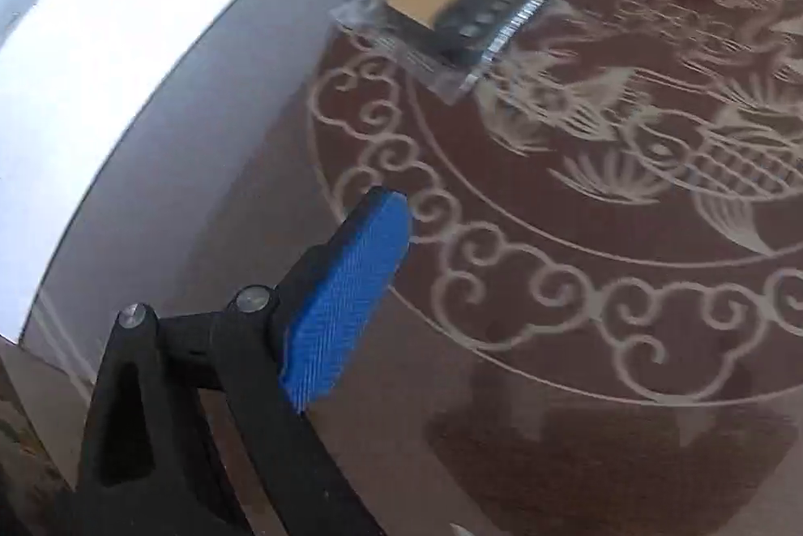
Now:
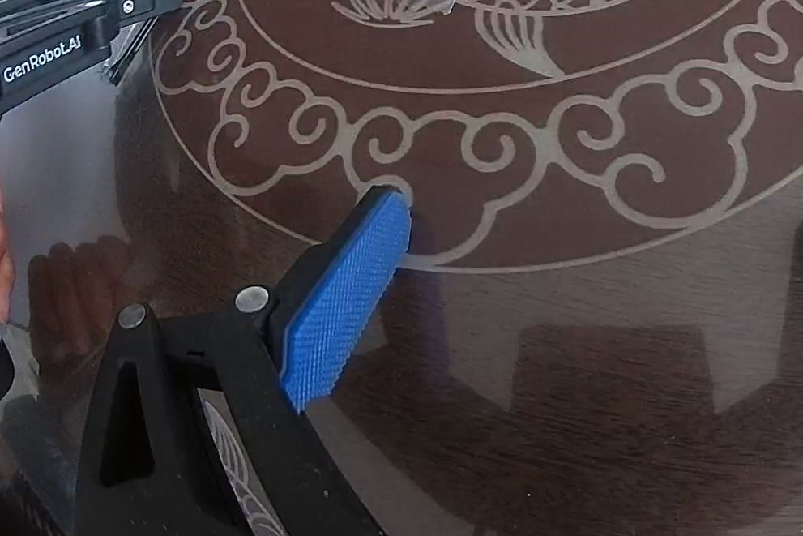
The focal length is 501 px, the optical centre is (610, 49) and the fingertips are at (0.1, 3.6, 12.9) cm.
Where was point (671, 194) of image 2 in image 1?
out of view
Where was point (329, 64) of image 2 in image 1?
[561, 232]
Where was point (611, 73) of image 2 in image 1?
out of view
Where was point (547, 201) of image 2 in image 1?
[767, 348]
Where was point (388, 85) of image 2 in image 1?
[626, 257]
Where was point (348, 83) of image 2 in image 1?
[586, 253]
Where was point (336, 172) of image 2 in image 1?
[591, 332]
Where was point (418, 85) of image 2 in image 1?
[655, 259]
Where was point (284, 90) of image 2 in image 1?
[517, 253]
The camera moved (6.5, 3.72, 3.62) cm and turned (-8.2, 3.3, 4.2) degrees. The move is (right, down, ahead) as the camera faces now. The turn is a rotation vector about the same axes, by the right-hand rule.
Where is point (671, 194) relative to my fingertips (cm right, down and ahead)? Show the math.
In image 1: out of view, so can't triangulate
Estimated depth ≈ 11.6 cm
Right of the camera ≈ 1.5 cm
Down from the camera ≈ 3.5 cm
Offset = (right, down, depth) - fingertips = (1.5, 3.5, 11.6) - (0.1, 3.6, 12.9) = (1.4, -0.1, -1.3) cm
Between the fingers? yes
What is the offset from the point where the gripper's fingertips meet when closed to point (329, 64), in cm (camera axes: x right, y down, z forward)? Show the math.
In image 1: (561, 232)
Lens distortion: too large to triangulate
Estimated depth ≈ 13.9 cm
Right of the camera ≈ -8.8 cm
Down from the camera ≈ 0.5 cm
Offset = (right, down, depth) - fingertips = (-8.8, 0.5, 13.9) - (0.1, 3.6, 12.9) = (-8.9, -3.1, 1.0) cm
Between the fingers? no
